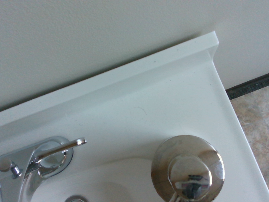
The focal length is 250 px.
Depth estimate for the faucet handle located at <51, 152>, please.
A) 18.7 cm B) 29.9 cm
B

Give me the range from the camera to the spot at <163, 84>.
A) 54.0 cm B) 37.0 cm C) 25.4 cm D) 17.4 cm
B

depth from camera for the spot at <92, 53>
A) 13.7 cm B) 111.0 cm C) 27.5 cm D) 55.3 cm
C

Less than 160 cm between the lens and the spot at <250, 143>?
A) Yes B) No
A

Of the spot at <22, 51> and the spot at <60, 13>, which is a longer way from the camera?
A) the spot at <60, 13> B) the spot at <22, 51>
B

Taking the spot at <149, 22> as the reference, how far behind it is the spot at <173, 120> in depth?
A) 11.0 cm B) 15.8 cm C) 5.4 cm D) 7.7 cm
A

